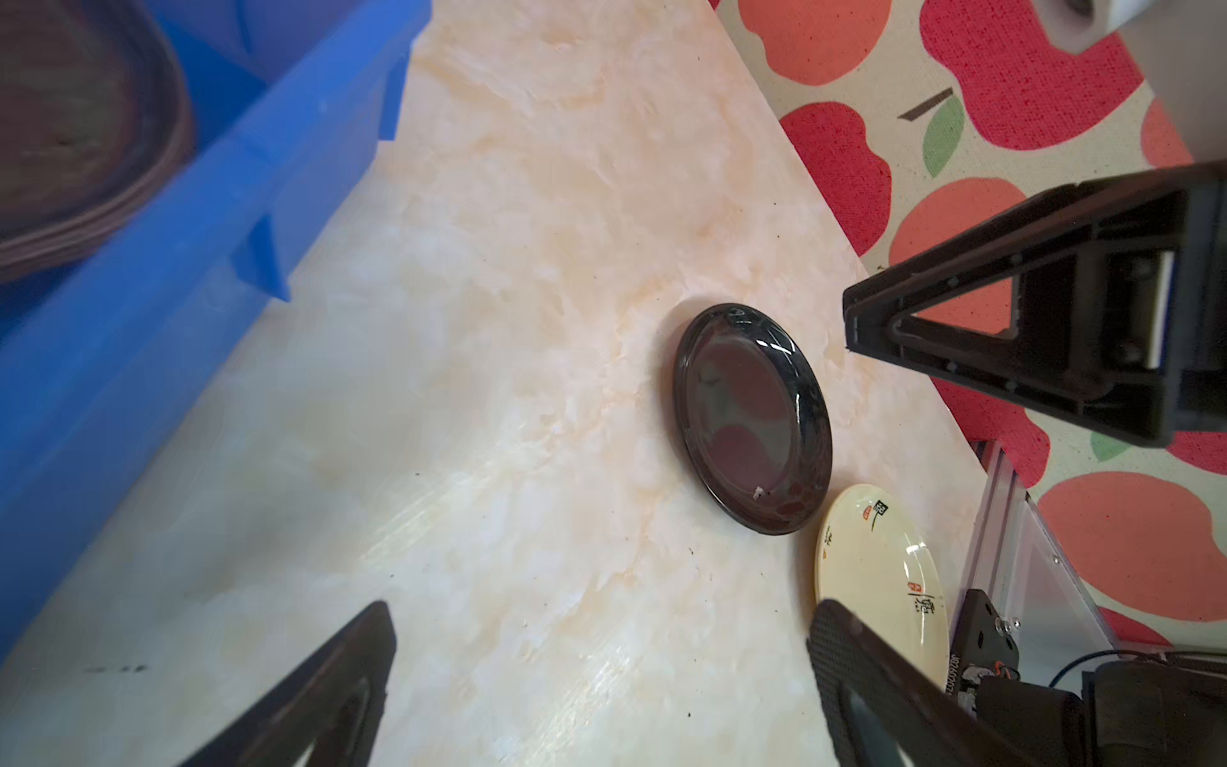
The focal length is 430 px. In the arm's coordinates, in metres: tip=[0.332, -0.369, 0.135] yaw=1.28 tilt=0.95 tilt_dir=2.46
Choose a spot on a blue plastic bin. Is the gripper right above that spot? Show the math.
Blue plastic bin: pixel (121, 331)
Where the gripper would land: (472, 594)
Offset right in the image ≈ -0.100 m
Offset up in the image ≈ 0.054 m
Image right, in the arm's axes = (cos(yaw), sin(yaw)) = (cos(1.28), sin(1.28)) = (0.287, 0.958)
Image up, in the arm's axes = (-sin(yaw), cos(yaw)) = (-0.958, 0.287)
Move = offset right × image right + offset up × image up = -0.100 × (0.287, 0.958) + 0.054 × (-0.958, 0.287) = (-0.080, -0.080) m
Target = tip + move = (0.332, -0.369) + (-0.080, -0.080) = (0.252, -0.449) m
Length of the move = √((-0.080)² + (-0.080)²) = 0.113 m
Lined up (within 0.02 m)? 0.113 ≥ 0.02, so no
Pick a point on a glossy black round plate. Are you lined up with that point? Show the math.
Glossy black round plate: pixel (748, 395)
Where the gripper would land: (472, 594)
Offset right in the image ≈ 0.185 m
Offset up in the image ≈ 0.118 m
Image right, in the arm's axes = (cos(yaw), sin(yaw)) = (cos(1.28), sin(1.28)) = (0.287, 0.958)
Image up, in the arm's axes = (-sin(yaw), cos(yaw)) = (-0.958, 0.287)
Move = offset right × image right + offset up × image up = 0.185 × (0.287, 0.958) + 0.118 × (-0.958, 0.287) = (-0.060, 0.211) m
Target = tip + move = (0.332, -0.369) + (-0.060, 0.211) = (0.272, -0.158) m
Length of the move = √((-0.060)² + 0.211²) = 0.219 m
Lined up (within 0.02 m)? 0.219 ≥ 0.02, so no
